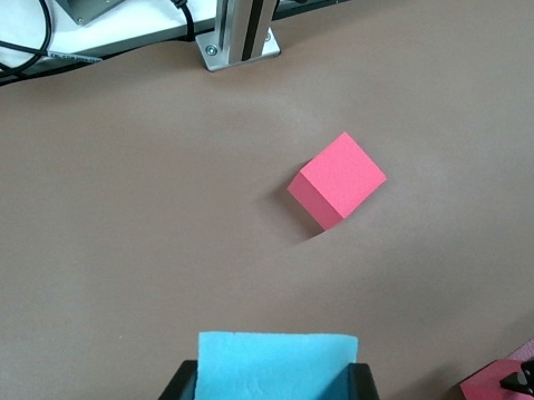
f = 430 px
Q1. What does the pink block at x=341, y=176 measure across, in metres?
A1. About 0.078 metres.

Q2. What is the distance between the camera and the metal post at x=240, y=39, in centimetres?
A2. The camera is 40.3 centimetres from the metal post at x=240, y=39.

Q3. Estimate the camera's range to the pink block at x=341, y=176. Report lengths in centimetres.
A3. Somewhere near 39.4 centimetres.

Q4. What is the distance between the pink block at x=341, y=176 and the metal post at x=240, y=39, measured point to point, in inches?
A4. Just about 6.3 inches.

